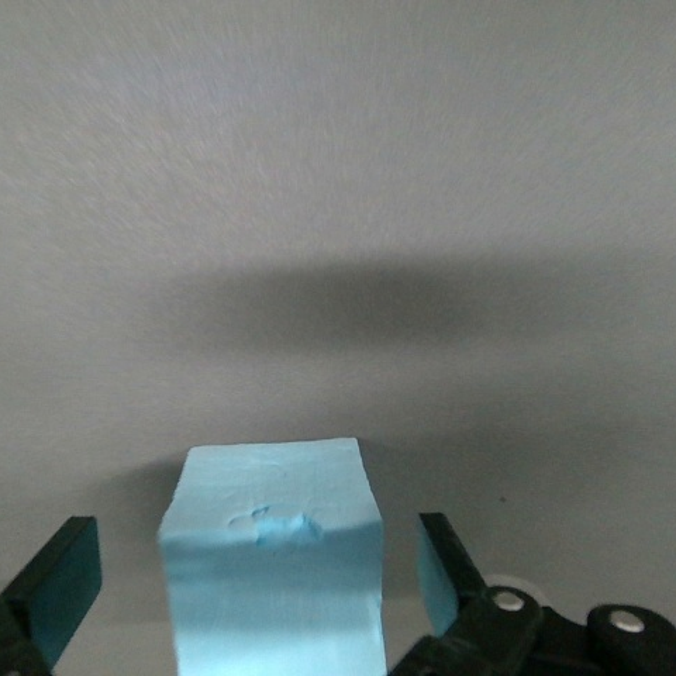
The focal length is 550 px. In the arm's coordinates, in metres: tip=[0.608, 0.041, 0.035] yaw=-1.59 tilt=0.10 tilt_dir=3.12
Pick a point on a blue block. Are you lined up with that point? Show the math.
Blue block: at (269, 534)
Going straight down, the gripper lands at: (260, 550)
Error right in the image ≈ 0.004 m
Error up in the image ≈ 0.016 m
Image right, in the arm's axes = (cos(yaw), sin(yaw)) = (cos(-1.59), sin(-1.59)) = (-0.019, -1.000)
Image up, in the arm's axes = (-sin(yaw), cos(yaw)) = (1.000, -0.019)
Move = error right * image right + error up * image up = 0.004 * (-0.019, -1.000) + 0.016 * (1.000, -0.019) = (0.016, -0.004) m
Target = tip + move = (0.608, 0.041) + (0.016, -0.004) = (0.624, 0.037) m
Distance to move = sqrt(0.016^2 + (-0.004)^2) = 0.016 m
Lined up (within 0.02 m)? 0.016 < 0.02, so yes
